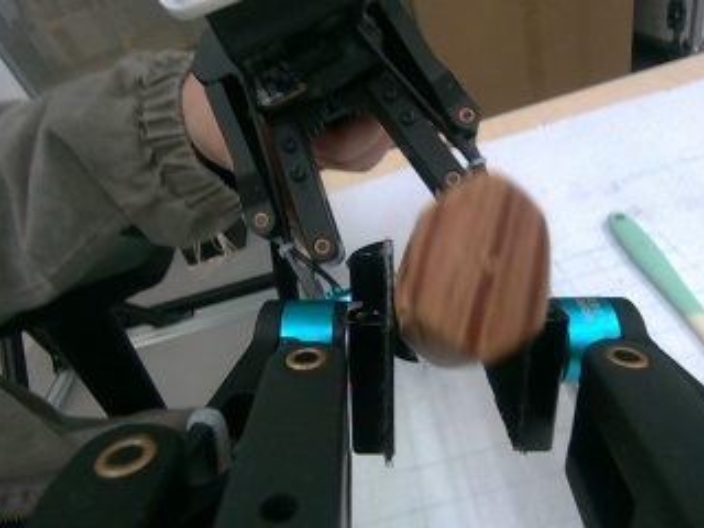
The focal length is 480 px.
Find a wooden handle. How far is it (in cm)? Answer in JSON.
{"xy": [474, 276], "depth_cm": 9.1}
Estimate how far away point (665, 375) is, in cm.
6.2
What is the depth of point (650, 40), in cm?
199.4
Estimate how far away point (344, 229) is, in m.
0.439
